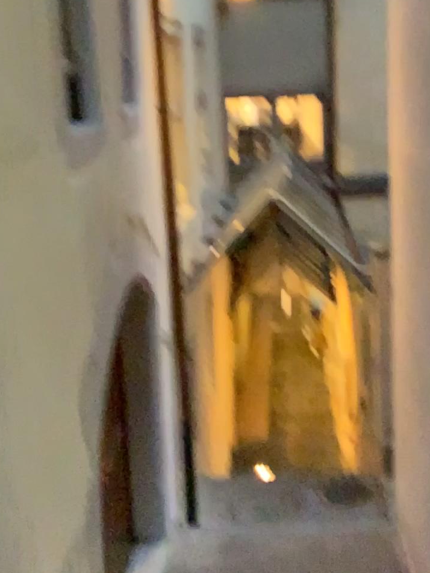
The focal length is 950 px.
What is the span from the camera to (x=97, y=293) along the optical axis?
4672mm

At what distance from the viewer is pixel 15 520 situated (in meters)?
3.01

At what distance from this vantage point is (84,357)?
4296 mm

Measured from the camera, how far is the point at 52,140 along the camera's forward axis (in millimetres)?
3728

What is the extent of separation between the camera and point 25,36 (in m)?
3.31
